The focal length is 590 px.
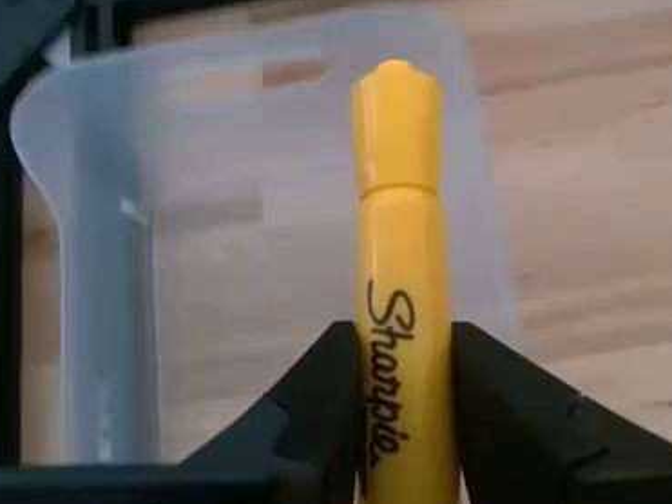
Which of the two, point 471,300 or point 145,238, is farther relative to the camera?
point 145,238

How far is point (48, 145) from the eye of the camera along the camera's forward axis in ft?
0.686

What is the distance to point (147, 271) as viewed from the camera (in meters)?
0.250

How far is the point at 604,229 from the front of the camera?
0.228 meters

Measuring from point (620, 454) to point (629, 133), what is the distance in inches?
8.25

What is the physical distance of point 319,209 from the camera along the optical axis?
0.247 meters

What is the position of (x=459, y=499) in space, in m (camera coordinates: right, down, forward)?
(0.019, 0.039, 0.092)

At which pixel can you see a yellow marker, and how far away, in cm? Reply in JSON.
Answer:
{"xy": [399, 283], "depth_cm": 9.5}

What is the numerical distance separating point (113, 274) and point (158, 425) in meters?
0.062

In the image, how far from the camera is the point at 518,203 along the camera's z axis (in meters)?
0.234

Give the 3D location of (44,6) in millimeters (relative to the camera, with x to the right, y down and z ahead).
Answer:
(-129, -109, 262)

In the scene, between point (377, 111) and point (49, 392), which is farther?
point (49, 392)

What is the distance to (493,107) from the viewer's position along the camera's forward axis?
24.5 centimetres

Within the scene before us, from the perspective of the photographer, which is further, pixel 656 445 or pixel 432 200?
pixel 432 200

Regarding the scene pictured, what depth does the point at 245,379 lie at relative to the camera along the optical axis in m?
0.235

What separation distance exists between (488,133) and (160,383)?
0.556ft

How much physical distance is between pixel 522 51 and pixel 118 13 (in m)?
0.179

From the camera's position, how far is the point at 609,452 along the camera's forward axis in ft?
0.196
